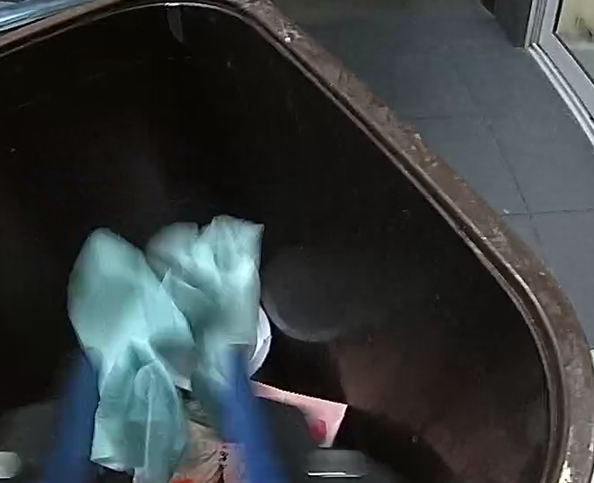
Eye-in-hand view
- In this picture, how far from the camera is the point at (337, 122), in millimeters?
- around 203 millimeters
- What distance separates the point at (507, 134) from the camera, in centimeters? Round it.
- around 116 centimeters
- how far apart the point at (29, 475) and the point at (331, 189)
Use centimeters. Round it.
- around 18 centimeters
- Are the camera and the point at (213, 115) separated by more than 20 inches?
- no
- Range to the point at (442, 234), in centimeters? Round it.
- around 17 centimeters
